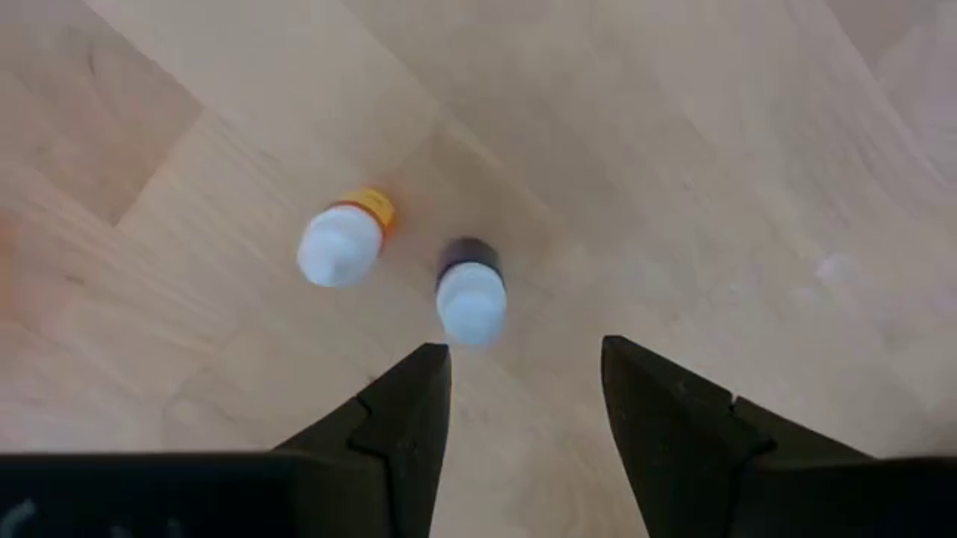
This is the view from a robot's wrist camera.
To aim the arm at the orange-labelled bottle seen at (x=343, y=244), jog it 1.6 inches left and 0.9 inches up.
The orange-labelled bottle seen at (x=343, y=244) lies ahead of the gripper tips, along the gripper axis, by 0.2 inches.
